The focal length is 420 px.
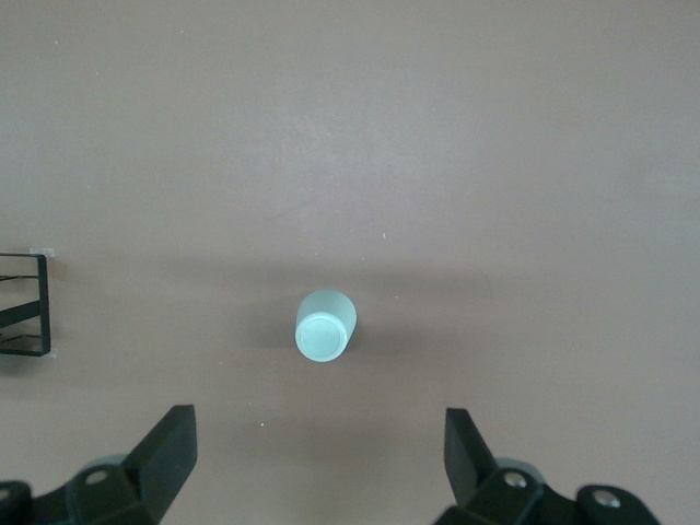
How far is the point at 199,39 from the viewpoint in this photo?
497 mm

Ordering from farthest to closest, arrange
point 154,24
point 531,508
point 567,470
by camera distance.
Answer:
point 567,470, point 154,24, point 531,508

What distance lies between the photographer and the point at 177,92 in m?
0.506

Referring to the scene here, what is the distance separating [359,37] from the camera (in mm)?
496

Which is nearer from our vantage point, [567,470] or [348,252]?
[348,252]

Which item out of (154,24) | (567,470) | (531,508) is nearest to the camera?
(531,508)

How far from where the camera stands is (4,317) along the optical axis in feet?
1.566

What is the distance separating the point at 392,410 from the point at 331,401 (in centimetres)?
8.1

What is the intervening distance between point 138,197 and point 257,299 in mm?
194

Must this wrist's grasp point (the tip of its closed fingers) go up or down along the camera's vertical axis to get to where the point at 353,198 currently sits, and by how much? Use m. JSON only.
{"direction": "up", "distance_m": 0.141}

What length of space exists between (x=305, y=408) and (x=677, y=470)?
1.687 feet

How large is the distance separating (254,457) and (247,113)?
0.451m

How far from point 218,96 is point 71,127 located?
185 mm

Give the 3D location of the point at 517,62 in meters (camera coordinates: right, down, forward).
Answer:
(0.196, -0.239, 0.499)

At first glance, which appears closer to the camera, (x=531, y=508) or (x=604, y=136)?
(x=531, y=508)

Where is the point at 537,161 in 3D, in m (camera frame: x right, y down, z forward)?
(0.226, -0.126, 0.515)

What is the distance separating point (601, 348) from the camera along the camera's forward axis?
1.803 feet

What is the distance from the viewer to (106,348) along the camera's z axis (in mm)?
553

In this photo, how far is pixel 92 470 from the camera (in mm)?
128

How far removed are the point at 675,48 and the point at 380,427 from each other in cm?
58.9

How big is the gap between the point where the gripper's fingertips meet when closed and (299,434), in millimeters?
444

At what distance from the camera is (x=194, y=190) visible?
523 mm

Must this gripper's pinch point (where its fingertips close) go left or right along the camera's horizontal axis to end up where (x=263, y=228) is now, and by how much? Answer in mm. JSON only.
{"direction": "left", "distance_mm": 101}

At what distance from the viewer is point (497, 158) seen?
515 mm

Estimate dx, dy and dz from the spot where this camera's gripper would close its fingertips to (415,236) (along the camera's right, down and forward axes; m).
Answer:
(0.089, -0.094, 0.366)

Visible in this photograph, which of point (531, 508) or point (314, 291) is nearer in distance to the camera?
point (531, 508)

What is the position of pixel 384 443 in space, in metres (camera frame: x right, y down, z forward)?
(0.043, 0.243, 0.571)
